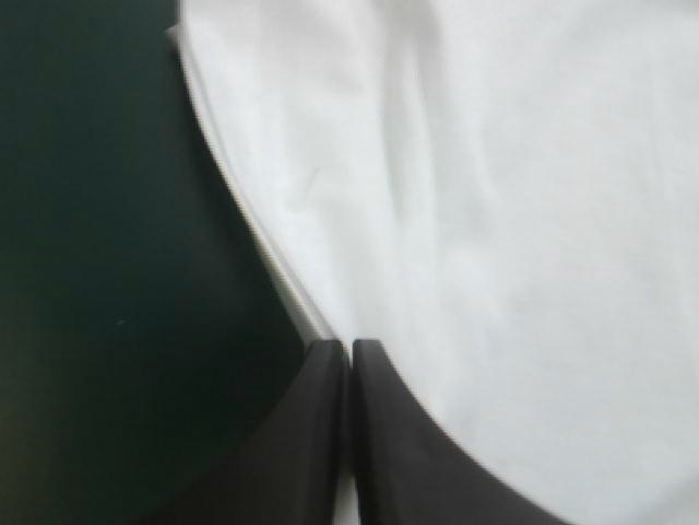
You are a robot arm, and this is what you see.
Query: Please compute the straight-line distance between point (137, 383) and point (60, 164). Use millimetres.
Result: 71 mm.
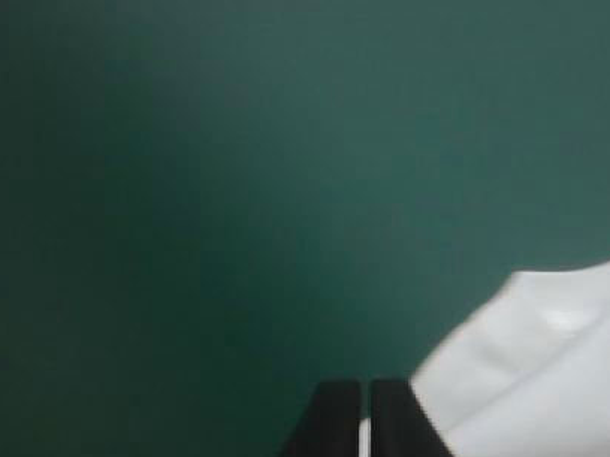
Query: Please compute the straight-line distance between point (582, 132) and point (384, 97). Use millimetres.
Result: 84 mm.
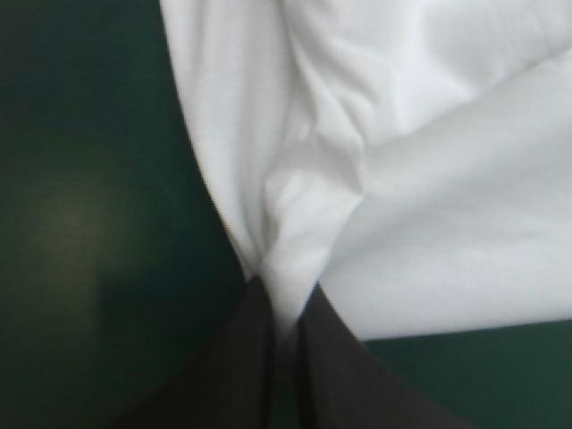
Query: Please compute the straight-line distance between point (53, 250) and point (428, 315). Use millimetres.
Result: 99 mm.
